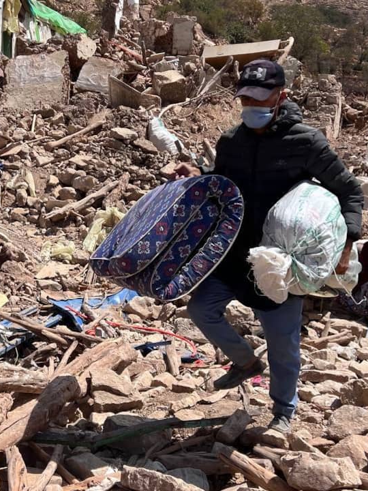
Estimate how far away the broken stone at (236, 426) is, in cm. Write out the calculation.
Edges: (247, 411), (220, 442)
True size ≈ 18.4 cm
Size in pixels = √((247 − 220)² + (442 − 411)²) = 41 px
Focal length ≈ 600 px
Distance = focal length × true size / size in pixels = 600 × 18.4 / 41 = 269.3 cm
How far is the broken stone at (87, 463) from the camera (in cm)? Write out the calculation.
Edges: (70, 455), (103, 475)
True size ≈ 16.3 cm
Size in pixels = √((103 − 70)² + (475 − 455)²) = 39 px
Distance = focal length × true size / size in pixels = 600 × 16.3 / 39 = 250.8 cm
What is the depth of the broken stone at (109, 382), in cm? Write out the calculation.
Edges: (90, 377), (133, 386)
True size ≈ 24.1 cm
Size in pixels = √((133 − 90)² + (386 − 377)²) = 44 px
Distance = focal length × true size / size in pixels = 600 × 24.1 / 44 = 328.6 cm
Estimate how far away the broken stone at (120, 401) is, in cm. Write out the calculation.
Edges: (91, 401), (143, 402)
True size ≈ 27.5 cm
Size in pixels = √((143 − 91)² + (402 − 401)²) = 52 px
Distance = focal length × true size / size in pixels = 600 × 27.5 / 52 = 317.3 cm
